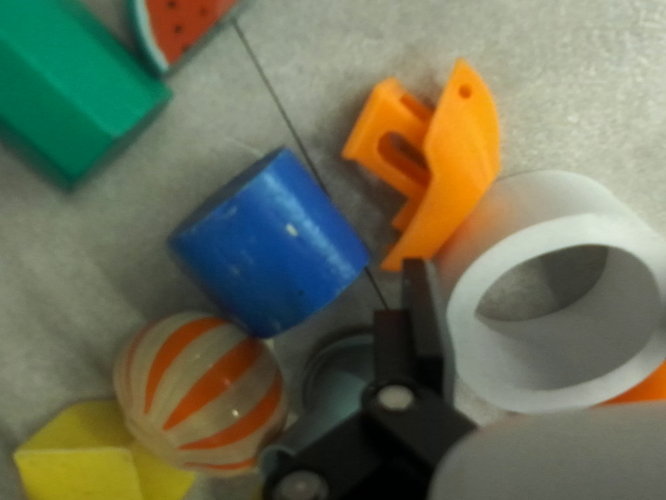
Does dragging the striped ball rightward take it away from the middle of the image?
no

In a top-to-bottom list of what's in the photo, would the blue cylinder @ (268, 247) be placed ahead of the striped ball?
yes

